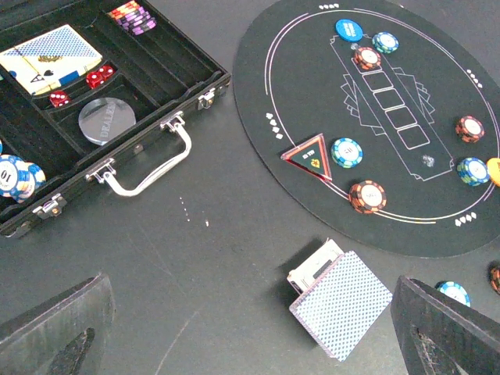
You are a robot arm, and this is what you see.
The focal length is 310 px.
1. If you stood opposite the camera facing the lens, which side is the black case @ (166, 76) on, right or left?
Right.
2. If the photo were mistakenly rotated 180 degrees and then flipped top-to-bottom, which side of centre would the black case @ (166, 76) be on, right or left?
Right.
